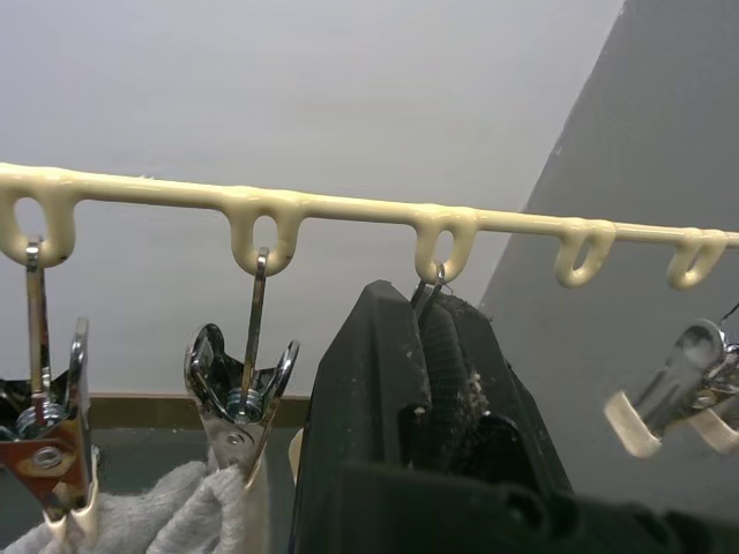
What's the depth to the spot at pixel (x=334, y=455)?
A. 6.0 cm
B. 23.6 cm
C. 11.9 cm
A. 6.0 cm
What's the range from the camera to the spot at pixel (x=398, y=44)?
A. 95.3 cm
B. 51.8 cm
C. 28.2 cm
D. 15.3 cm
B. 51.8 cm
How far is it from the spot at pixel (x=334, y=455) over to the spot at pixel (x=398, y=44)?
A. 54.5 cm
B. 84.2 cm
A. 54.5 cm
